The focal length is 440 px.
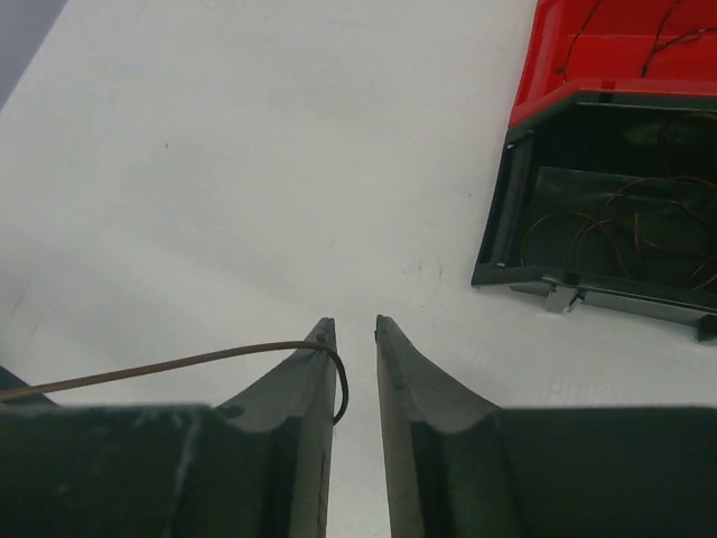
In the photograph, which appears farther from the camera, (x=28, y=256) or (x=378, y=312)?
(x=28, y=256)

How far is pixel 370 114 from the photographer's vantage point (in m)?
0.391

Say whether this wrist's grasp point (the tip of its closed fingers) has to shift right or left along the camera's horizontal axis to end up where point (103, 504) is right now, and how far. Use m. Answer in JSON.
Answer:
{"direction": "left", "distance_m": 0.016}

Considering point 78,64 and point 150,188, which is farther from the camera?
point 78,64

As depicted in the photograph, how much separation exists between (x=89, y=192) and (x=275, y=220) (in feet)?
0.773

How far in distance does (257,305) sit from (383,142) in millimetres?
177

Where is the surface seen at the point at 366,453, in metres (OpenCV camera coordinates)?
(0.005, 0.127, 0.311)

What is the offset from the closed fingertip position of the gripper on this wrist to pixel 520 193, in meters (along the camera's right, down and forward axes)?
(0.108, -0.072, 0.139)

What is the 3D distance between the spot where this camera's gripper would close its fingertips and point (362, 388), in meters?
0.187

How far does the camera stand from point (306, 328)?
35.1 cm

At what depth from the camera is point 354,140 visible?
0.389m

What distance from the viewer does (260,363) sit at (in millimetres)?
354

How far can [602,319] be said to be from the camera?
291mm

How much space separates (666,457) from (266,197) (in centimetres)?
39.2

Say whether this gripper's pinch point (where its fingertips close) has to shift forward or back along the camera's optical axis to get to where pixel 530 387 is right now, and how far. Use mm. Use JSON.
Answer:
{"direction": "forward", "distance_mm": 143}

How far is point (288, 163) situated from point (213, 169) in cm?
8.1

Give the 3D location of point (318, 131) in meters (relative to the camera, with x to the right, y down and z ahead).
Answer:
(-0.038, -0.132, 0.403)

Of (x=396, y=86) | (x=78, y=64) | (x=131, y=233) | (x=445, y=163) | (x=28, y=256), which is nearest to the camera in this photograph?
(x=445, y=163)

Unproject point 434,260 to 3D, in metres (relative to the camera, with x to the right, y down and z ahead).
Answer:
(0.057, -0.011, 0.336)

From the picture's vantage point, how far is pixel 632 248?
0.294m

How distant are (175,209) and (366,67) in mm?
228

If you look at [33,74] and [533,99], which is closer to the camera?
[533,99]

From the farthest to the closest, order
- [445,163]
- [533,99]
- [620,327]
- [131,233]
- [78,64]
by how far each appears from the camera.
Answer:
[78,64] > [131,233] > [445,163] > [533,99] > [620,327]

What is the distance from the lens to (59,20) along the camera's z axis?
1.905 feet

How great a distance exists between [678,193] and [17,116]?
711 millimetres

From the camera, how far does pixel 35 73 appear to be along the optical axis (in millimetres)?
562

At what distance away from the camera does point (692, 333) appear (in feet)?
0.898
